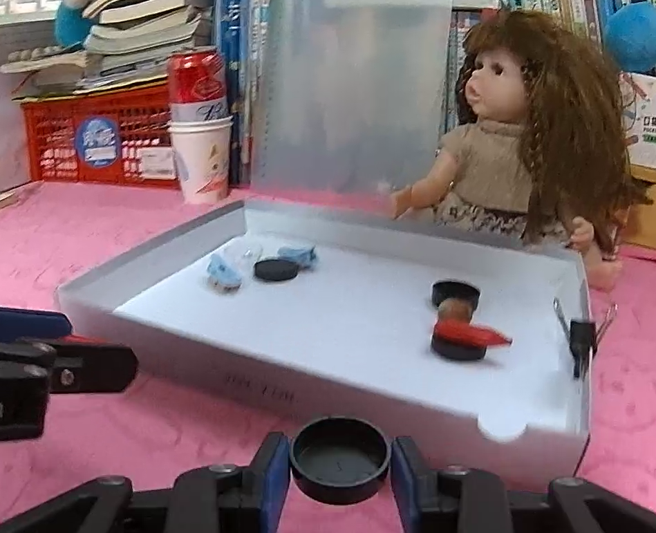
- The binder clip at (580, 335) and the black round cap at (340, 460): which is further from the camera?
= binder clip
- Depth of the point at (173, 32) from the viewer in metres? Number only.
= 0.587
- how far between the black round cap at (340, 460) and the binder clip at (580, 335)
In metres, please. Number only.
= 0.169
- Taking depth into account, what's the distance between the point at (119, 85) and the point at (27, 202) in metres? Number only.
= 0.208
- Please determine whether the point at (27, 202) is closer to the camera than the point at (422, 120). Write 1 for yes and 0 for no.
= 0
